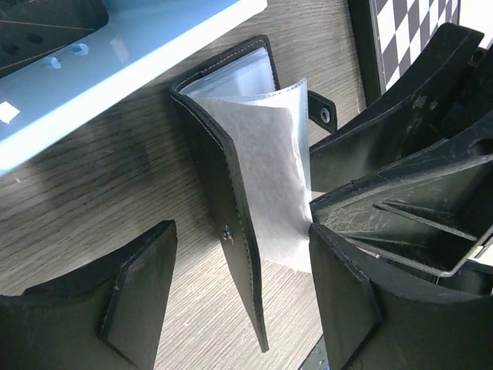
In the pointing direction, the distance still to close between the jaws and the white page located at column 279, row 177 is 0.8 centimeters.
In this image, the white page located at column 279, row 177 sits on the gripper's right.
